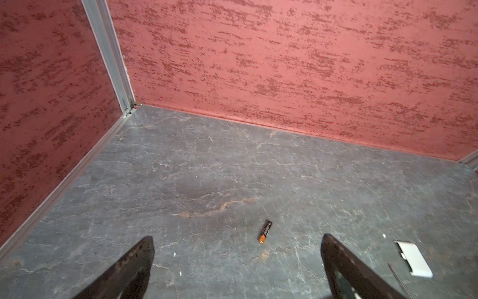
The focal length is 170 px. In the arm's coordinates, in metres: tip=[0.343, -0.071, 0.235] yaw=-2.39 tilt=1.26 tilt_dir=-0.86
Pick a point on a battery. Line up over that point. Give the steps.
Battery: pixel (265, 231)
Going straight down, the gripper lands: below the picture
Offset right in the picture ≈ 0.090 m
Offset up in the picture ≈ 0.094 m
Picture right, in the arm's axes = (cos(yaw), sin(yaw)) = (cos(-2.39), sin(-2.39)) = (-0.731, -0.683)
Picture up, in the arm's axes = (-sin(yaw), cos(yaw)) = (0.683, -0.731)
Move = offset right * picture right + offset up * picture up = 0.090 * (-0.731, -0.683) + 0.094 * (0.683, -0.731) = (-0.002, -0.130) m
Target = tip + move = (0.343, -0.071) + (-0.002, -0.130) = (0.341, -0.201) m
Length of the move = sqrt((-0.002)^2 + (-0.130)^2) = 0.130 m
Lined up to begin with (within 0.02 m)? 0.130 >= 0.02, so no
